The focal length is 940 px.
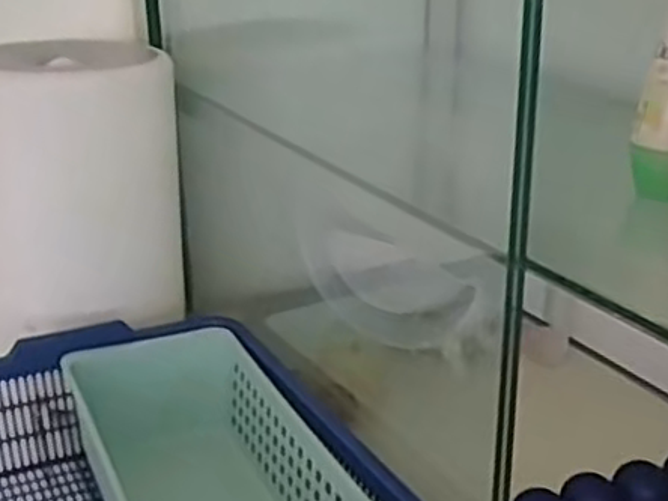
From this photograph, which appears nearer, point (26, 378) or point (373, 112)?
point (26, 378)

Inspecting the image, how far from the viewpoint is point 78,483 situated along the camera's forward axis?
690 millimetres

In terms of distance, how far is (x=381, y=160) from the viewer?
1015 mm

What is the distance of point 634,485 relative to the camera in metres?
0.578

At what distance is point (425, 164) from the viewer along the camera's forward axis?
3.461 ft

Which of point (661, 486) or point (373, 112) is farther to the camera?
point (373, 112)

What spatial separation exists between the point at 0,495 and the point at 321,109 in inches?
19.32

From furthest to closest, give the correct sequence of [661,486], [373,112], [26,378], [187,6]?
[373,112] → [187,6] → [26,378] → [661,486]

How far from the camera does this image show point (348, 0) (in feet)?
3.093

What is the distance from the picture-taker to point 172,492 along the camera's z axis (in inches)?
28.02

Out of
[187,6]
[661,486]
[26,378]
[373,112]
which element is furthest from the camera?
[373,112]

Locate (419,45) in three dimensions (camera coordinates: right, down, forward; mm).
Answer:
(87, -213, 1009)

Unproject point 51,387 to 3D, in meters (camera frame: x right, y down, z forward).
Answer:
(-0.218, 0.105, 0.708)

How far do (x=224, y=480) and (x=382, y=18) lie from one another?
0.504 meters

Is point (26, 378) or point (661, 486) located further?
point (26, 378)

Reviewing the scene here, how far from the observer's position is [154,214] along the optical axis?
836 millimetres

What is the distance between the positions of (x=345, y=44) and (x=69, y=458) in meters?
0.489

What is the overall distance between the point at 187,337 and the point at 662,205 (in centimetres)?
36.8

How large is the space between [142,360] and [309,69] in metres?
0.364

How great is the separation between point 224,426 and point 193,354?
6.2 centimetres

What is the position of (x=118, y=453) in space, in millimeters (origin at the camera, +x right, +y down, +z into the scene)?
(-166, 156, 705)

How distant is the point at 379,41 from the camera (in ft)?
3.220

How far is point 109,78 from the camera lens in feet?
2.610
